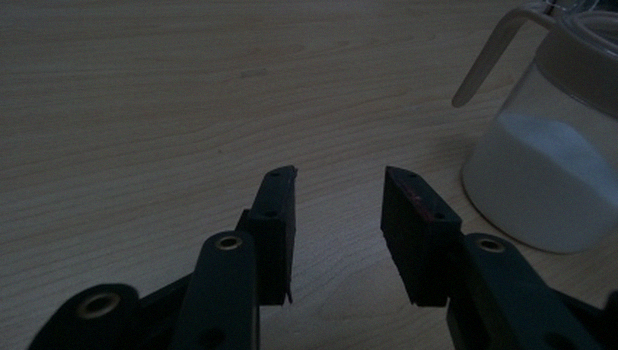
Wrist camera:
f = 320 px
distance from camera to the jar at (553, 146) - 19.6 centimeters.
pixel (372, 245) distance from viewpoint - 22.6 centimeters.
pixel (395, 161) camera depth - 28.9 centimeters.
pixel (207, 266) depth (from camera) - 6.2 centimeters.
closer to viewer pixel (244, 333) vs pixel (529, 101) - Pixel (244, 333).
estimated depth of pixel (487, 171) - 23.9 centimeters.
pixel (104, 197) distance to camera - 20.8 centimeters.
